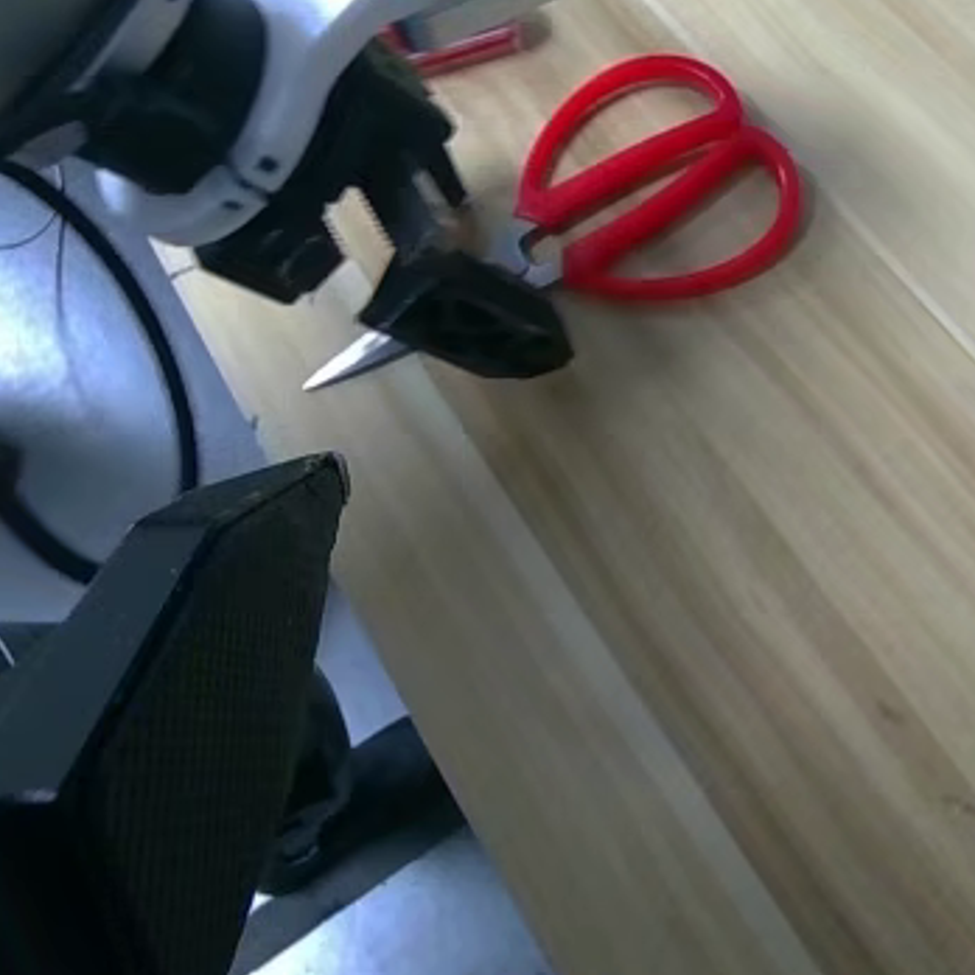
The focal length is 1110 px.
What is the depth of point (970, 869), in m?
0.267
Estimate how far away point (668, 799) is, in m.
0.278
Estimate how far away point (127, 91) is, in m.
0.215
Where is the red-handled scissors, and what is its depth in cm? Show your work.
Pixel: (713, 144)
Opposite edges: (536, 142), (792, 243)
Apparent size = sqrt((792 - 536)^2 + (243 - 142)^2) = 275 px
True size: about 9.2 cm
Depth = focal length * true size / apparent size = 1110 * 9.2 / 275 = 37.1 cm
